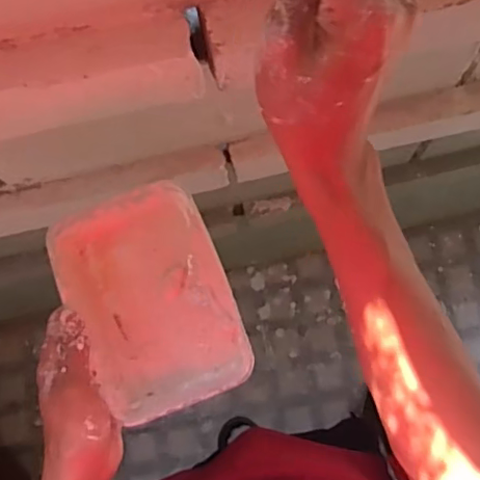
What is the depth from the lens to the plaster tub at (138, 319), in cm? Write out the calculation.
Opposite edges: (107, 201), (193, 404)
Actual size across the line of sight ≈ 17.3 cm
Size in the image = √((193 - 107)² + (404 - 201)²) = 220 px
Focal length ≈ 590 px
Distance from the camera = focal length × actual size / size in the image = 590 × 17.3 / 220 = 46.4 cm
